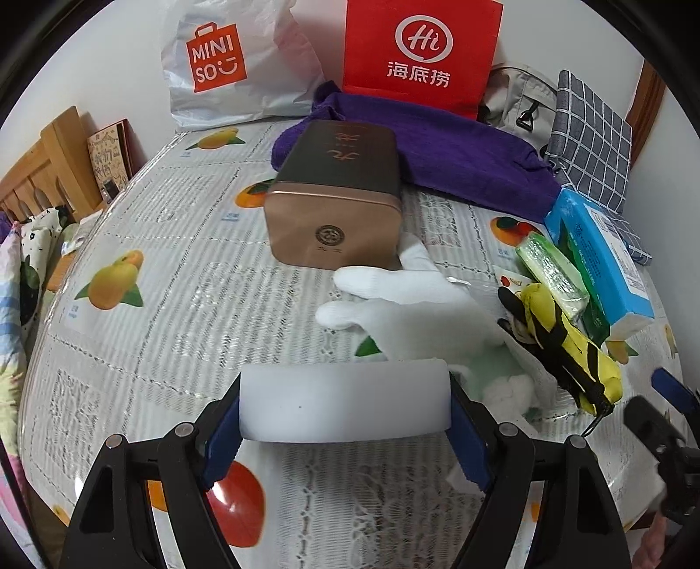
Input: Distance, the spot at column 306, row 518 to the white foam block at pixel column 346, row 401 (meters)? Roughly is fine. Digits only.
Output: 0.08
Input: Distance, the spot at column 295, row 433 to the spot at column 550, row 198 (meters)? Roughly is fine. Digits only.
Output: 0.33
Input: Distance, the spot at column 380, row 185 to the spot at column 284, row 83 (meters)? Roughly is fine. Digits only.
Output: 0.29
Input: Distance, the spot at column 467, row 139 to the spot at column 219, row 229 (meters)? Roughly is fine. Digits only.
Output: 0.38
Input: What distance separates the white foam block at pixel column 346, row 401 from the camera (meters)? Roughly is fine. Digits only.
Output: 0.09
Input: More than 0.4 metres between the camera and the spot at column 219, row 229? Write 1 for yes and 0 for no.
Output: 0
